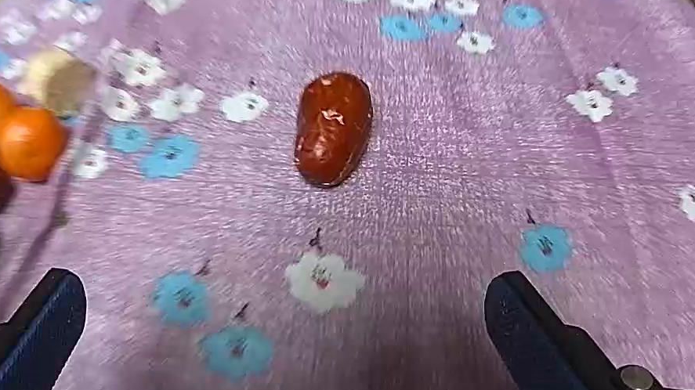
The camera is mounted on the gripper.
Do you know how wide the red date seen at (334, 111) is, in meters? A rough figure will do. 0.03 meters
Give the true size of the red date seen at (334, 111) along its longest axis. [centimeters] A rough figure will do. 5 centimeters
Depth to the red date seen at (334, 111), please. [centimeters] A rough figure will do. 19 centimeters
